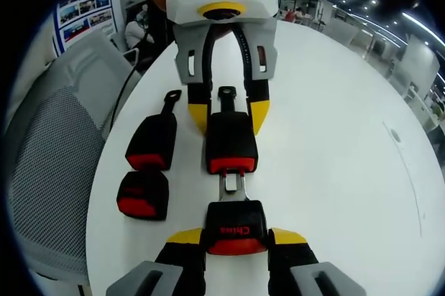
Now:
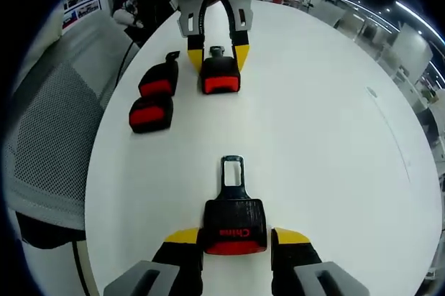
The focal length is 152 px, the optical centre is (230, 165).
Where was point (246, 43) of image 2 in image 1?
[266, 98]
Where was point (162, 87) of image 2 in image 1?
[154, 160]
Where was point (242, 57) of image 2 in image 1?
[259, 119]
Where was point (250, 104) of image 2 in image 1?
[266, 188]
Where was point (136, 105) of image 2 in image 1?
[122, 190]
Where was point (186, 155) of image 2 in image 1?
hidden
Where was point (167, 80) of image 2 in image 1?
[158, 155]
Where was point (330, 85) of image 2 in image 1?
[358, 138]
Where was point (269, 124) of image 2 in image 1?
[286, 219]
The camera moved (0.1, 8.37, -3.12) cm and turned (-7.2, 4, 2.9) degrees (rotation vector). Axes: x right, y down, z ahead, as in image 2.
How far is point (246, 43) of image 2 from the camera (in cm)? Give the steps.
In image 1: (266, 98)
Lens distortion: too large to triangulate
Depth by eye ≈ 16.5 cm
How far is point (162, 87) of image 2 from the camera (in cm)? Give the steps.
In image 1: (154, 160)
Lens distortion: too large to triangulate
Depth by eye ≈ 16.4 cm
